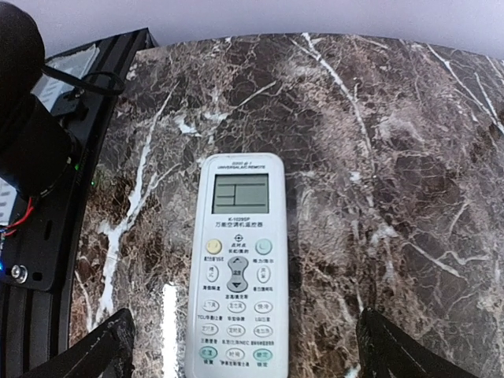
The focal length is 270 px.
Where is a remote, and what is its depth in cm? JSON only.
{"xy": [237, 338], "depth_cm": 11.2}
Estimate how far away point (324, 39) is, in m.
0.25
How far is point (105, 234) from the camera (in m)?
0.17
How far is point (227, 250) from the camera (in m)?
0.13
